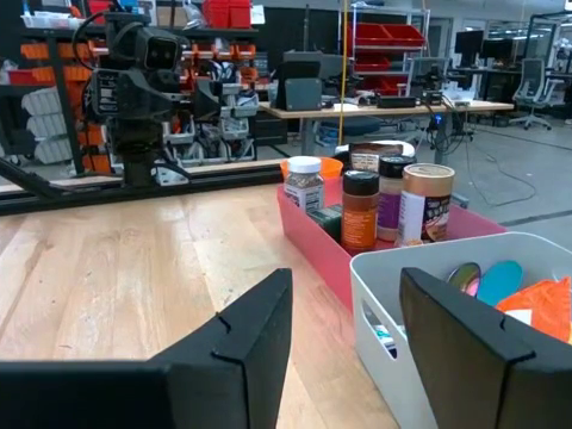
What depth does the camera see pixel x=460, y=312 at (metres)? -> 0.074m or so.
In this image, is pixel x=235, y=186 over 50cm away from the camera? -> Yes
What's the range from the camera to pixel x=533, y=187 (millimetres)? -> Pixel x=533, y=187 sits about 3250mm away.
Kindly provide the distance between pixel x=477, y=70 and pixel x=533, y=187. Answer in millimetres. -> Best guess: 2456mm.
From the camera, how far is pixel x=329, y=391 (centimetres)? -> About 29.0cm.
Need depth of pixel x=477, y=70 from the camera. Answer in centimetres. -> Close to 498.9cm.
